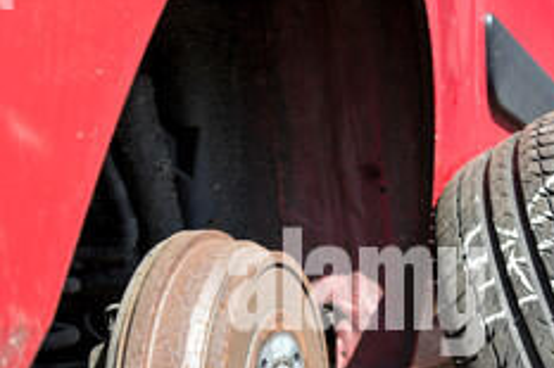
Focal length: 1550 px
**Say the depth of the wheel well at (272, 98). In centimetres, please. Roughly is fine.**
137

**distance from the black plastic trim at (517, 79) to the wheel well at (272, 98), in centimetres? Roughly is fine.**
29

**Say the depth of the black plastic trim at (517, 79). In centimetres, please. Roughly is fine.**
154

